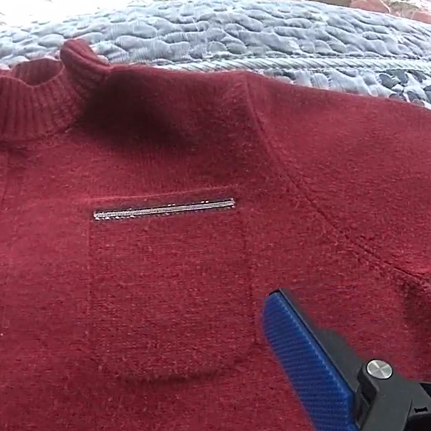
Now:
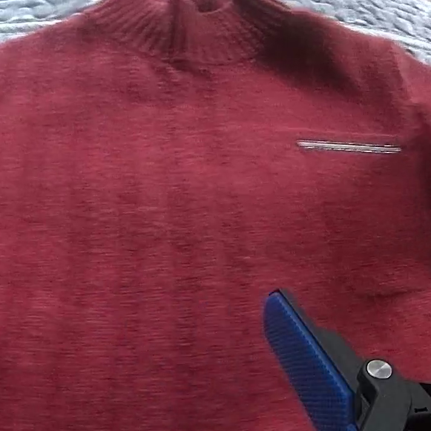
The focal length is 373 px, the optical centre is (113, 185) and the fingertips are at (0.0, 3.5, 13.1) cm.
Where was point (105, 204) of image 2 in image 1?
out of view
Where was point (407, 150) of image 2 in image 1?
[244, 202]
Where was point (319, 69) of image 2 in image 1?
[141, 126]
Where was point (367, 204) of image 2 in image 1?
[159, 276]
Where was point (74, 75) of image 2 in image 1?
out of view
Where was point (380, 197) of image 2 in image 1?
[181, 266]
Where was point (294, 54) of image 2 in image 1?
[111, 115]
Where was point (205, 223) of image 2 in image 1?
out of view
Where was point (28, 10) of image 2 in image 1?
out of view
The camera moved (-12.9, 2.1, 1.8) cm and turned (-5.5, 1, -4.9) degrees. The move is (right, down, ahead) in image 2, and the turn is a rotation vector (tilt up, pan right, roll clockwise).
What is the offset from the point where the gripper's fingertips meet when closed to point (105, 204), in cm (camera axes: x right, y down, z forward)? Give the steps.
Match in image 1: out of view, so can't triangulate
Depth by eye: about 18.7 cm
Right of the camera = (x - centre x) * depth / focal length = (105 - 113) * 18.7 / 373 = -0.4 cm
Down from the camera = (y - centre y) * depth / focal length = (204 - 185) * 18.7 / 373 = 1.0 cm
Offset = (right, down, depth) - fingertips = (-0.4, 1.0, 18.7) - (0.0, 3.5, 13.1) = (-0.4, -2.5, 5.6) cm
Between the fingers? no
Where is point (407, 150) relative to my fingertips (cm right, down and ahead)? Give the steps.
Match in image 1: (244, 202)
Lens distortion: too large to triangulate
Depth by eye: about 19.6 cm
Right of the camera: about 20.2 cm
Down from the camera: about -2.4 cm
Offset = (right, down, depth) - fingertips = (20.2, -2.4, 19.6) - (0.0, 3.5, 13.1) = (20.2, -5.9, 6.5) cm
Between the fingers? no
